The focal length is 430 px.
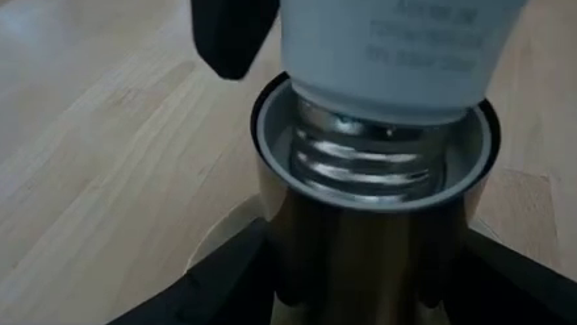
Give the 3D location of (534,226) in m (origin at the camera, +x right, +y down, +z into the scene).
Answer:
(0.089, 0.023, 0.148)

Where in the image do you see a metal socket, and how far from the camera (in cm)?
[352, 278], 7.5 cm

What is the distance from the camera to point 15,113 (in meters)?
0.214

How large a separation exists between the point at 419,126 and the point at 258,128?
28mm

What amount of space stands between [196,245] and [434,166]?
104 millimetres

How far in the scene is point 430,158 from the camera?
6.6cm

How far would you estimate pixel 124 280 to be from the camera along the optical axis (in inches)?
5.63

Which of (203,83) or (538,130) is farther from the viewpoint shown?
(203,83)

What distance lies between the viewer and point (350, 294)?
78 mm

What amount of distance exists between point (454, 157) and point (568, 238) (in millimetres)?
104

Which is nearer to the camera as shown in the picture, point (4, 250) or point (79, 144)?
point (4, 250)

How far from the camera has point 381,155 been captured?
0.064 meters

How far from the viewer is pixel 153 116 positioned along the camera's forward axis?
20.7 cm

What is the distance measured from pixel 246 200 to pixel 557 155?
0.132m

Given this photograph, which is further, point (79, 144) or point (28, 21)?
point (28, 21)

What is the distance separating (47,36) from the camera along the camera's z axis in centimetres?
27.2

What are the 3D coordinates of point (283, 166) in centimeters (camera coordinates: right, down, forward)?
(-0.1, 0.1, 7.4)

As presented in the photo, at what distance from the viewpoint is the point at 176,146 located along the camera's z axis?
190mm
